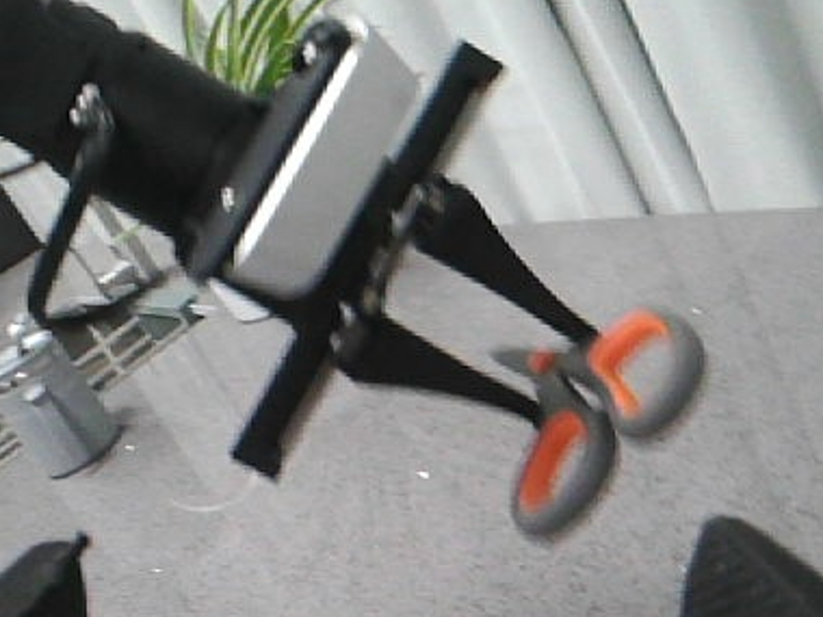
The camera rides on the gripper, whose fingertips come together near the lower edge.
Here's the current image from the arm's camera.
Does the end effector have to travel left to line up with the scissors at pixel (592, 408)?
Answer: nope
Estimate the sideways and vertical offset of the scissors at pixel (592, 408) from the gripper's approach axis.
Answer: right: 6.7 centimetres, then down: 7.4 centimetres
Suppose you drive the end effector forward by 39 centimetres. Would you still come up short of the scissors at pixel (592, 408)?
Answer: nope
